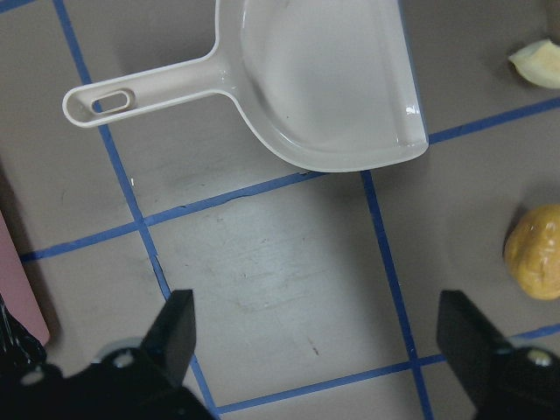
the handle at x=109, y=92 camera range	0.336 m.
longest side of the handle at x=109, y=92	0.140 m.
